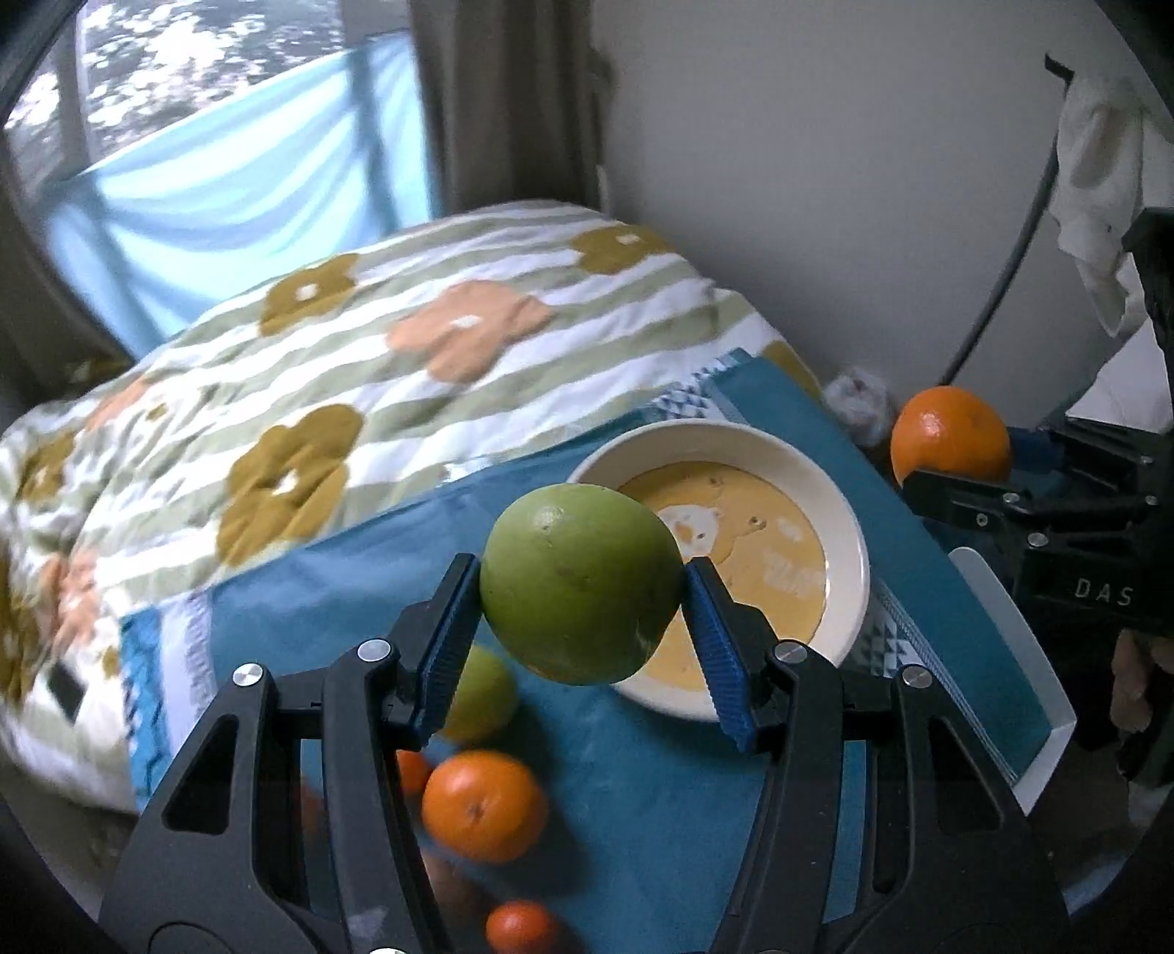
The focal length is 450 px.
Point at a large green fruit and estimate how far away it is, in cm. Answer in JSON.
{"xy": [580, 568], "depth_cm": 9.7}
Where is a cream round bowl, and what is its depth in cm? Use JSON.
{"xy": [637, 452], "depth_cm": 30.6}
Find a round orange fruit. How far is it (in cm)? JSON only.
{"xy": [947, 432], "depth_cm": 12.8}
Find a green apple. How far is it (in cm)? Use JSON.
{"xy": [483, 707], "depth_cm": 18.4}
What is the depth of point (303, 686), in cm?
6.5
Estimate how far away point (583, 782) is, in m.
0.189
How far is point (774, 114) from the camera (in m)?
0.651
